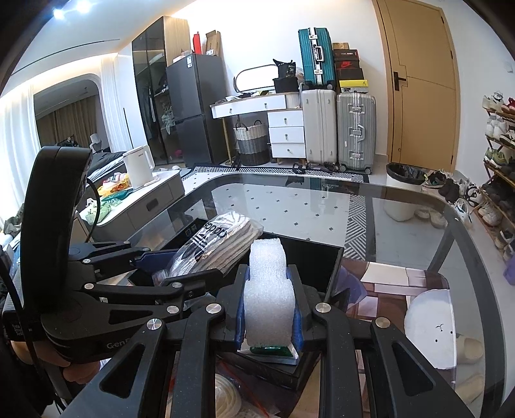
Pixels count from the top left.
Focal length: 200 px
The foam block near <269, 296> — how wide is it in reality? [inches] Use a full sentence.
The width of the foam block near <269, 296> is 0.9 inches.

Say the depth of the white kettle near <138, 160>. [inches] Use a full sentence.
The camera's distance to the white kettle near <138, 160> comes out to 34.9 inches.

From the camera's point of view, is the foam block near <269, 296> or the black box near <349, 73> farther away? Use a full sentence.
Ranking the black box near <349, 73> and the foam block near <269, 296> by depth, the farther comes out as the black box.

